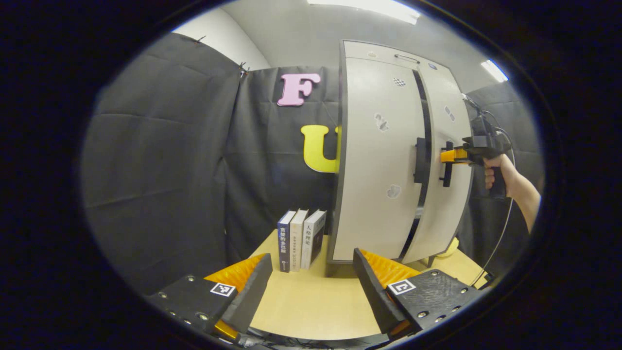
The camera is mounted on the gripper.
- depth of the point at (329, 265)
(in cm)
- 60.5 cm
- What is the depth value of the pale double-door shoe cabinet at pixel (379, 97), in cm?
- 40.1 cm
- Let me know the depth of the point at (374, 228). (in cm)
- 45.4 cm
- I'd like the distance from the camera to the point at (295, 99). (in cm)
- 96.0 cm
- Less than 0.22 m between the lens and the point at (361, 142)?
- No
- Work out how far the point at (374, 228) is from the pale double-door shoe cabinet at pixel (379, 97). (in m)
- 0.482 m
